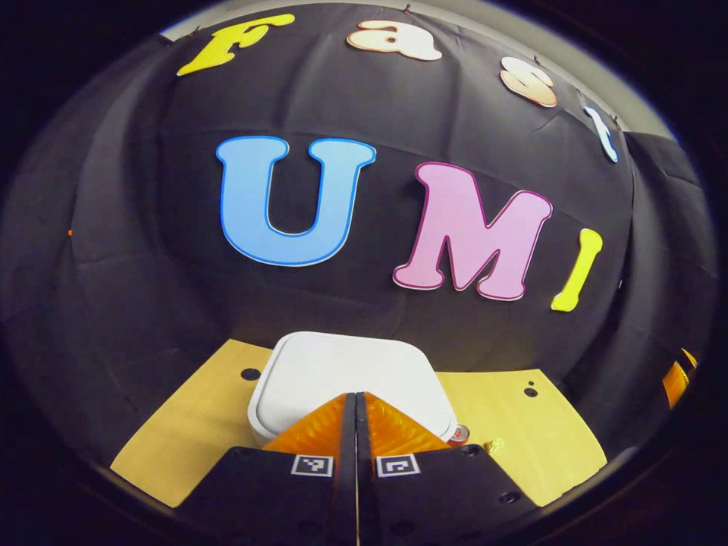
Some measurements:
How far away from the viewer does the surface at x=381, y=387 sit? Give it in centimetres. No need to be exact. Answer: 23
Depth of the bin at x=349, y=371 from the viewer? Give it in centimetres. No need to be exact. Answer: 26
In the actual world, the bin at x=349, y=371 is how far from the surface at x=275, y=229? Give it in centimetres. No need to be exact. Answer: 36
